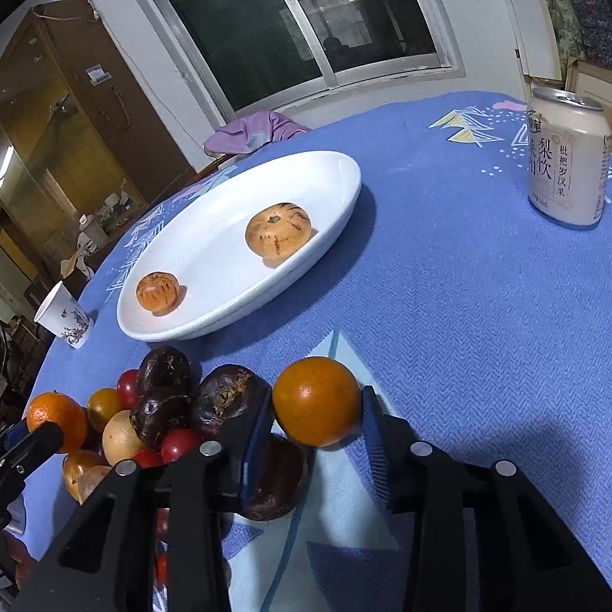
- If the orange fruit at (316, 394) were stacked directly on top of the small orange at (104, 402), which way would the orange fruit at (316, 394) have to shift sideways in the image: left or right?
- left
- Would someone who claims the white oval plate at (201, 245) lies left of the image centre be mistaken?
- no
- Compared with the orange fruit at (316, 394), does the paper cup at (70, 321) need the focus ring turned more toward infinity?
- yes
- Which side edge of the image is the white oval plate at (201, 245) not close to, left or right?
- right
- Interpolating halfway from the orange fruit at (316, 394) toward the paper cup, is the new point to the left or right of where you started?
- left
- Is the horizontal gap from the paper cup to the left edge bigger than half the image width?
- no
